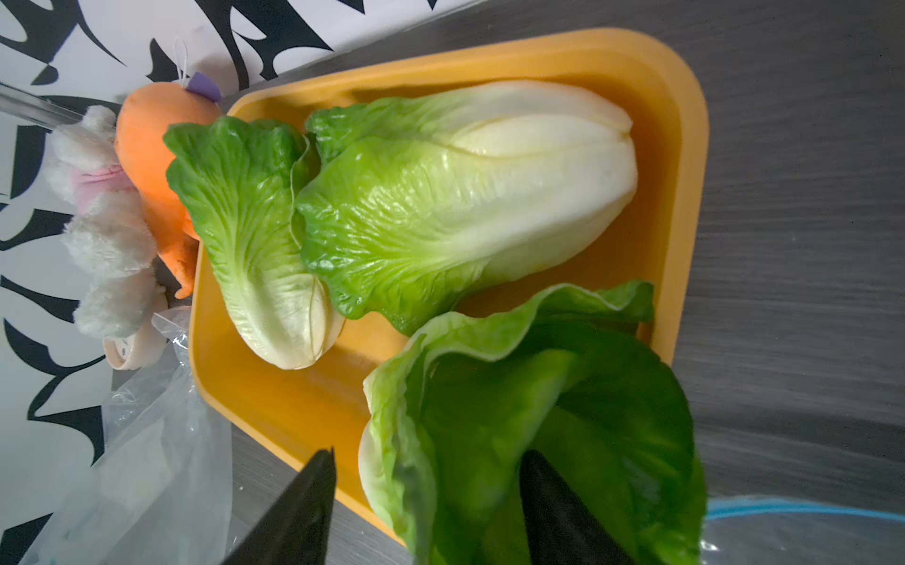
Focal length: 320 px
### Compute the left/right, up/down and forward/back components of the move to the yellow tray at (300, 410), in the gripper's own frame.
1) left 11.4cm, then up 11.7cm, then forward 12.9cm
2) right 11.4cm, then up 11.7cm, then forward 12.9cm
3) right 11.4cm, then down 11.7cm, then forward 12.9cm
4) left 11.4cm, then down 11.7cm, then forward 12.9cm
4

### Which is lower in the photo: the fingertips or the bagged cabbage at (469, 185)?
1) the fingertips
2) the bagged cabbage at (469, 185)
1

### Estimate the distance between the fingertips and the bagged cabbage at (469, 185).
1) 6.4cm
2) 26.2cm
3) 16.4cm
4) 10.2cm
4

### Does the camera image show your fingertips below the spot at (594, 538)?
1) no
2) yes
1

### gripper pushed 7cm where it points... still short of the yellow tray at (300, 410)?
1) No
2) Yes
2

